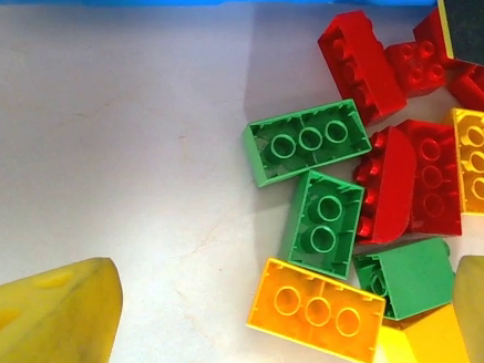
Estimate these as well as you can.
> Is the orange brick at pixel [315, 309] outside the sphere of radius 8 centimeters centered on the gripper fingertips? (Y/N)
Y
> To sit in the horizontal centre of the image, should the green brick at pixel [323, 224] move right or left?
left
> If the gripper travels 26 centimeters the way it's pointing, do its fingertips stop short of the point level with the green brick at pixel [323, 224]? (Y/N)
N
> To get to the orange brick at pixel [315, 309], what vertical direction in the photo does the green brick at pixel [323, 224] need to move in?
down
